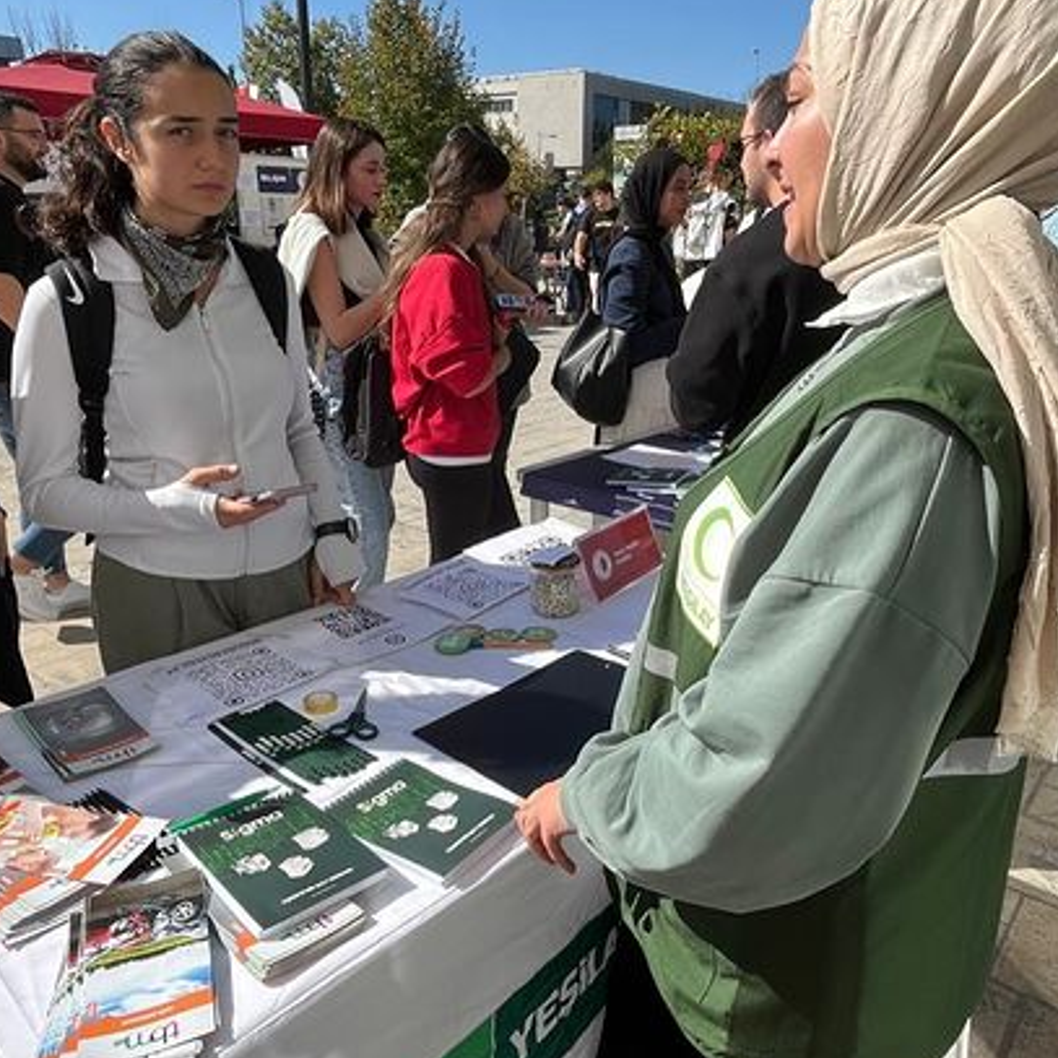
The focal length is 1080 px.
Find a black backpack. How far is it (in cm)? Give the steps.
Position in the image: (102, 334)
Opposite edges: (71, 367), (276, 258)
Apparent span = √((276 - 71)² + (367 - 258)²) = 232 px
Real span ≈ 37.1 cm
Distance = focal length · real span / apparent span = 1080 · 37.1 / 232 = 172.7 cm
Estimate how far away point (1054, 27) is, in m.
1.010
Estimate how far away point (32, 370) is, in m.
1.722
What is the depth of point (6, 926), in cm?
121.7
